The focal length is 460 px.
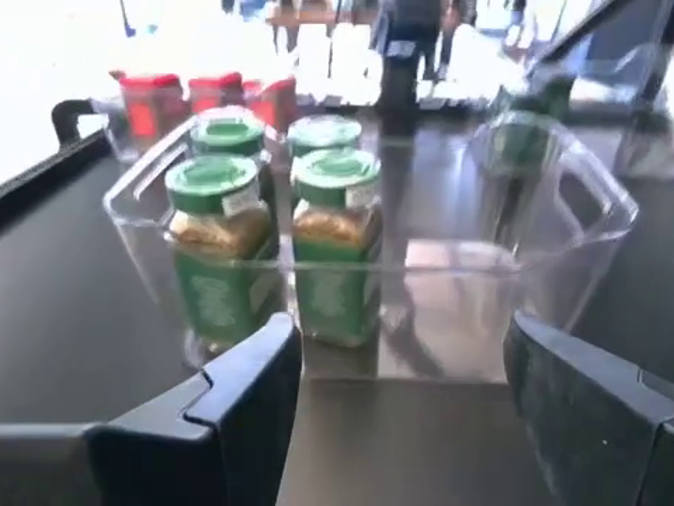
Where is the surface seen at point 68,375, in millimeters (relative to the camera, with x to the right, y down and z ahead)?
(-158, 73, 273)

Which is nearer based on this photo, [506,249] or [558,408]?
[558,408]

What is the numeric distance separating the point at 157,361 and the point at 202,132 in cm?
14.1

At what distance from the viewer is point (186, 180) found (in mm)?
225

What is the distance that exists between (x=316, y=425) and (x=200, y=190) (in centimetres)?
13.3

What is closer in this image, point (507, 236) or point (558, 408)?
point (558, 408)

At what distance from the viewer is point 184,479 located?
1.94 inches

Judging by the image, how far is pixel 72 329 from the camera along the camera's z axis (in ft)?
1.007

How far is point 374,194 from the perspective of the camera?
0.756 feet

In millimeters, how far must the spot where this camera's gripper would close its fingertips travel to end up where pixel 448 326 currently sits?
137

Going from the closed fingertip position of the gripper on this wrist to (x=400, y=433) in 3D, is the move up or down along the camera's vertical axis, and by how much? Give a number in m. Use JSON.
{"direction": "down", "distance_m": 0.073}

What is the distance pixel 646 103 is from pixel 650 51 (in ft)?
0.217

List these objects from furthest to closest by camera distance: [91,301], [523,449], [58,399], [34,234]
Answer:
1. [34,234]
2. [91,301]
3. [58,399]
4. [523,449]

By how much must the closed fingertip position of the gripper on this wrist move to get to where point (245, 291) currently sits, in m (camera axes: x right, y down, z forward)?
(-0.062, 0.000, 0.127)

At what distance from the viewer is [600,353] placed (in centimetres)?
7.8

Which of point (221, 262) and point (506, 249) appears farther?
point (506, 249)

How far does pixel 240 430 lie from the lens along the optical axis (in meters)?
0.065

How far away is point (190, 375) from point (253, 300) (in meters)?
0.072

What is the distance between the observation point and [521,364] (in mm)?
93

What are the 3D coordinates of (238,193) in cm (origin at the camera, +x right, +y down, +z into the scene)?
(-4.7, -2.9, 22.1)

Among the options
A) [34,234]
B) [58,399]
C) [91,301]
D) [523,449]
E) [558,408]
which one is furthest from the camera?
[34,234]

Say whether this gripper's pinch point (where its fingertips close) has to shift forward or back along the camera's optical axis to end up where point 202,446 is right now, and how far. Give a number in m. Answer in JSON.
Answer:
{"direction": "back", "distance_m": 0.055}

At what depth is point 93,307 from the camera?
1.067 ft

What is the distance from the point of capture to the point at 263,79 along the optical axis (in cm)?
51.8

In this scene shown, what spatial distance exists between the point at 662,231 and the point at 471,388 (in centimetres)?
26.3

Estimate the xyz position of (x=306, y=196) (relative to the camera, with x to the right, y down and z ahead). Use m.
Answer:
(-0.015, -0.028, 0.227)

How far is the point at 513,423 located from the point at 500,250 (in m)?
0.160
